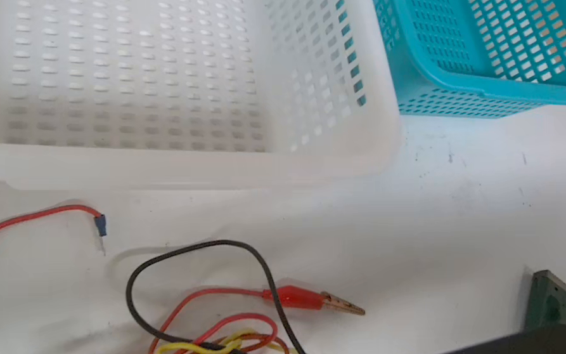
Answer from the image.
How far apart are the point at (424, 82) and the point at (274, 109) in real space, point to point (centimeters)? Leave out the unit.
11.7
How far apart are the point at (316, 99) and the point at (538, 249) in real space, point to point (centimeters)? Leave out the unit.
29.7
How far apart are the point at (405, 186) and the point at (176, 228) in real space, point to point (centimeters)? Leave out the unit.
21.0
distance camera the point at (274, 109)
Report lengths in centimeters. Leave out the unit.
34.2
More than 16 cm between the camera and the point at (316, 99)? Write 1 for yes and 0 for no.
1
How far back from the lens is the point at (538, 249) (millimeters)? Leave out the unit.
433
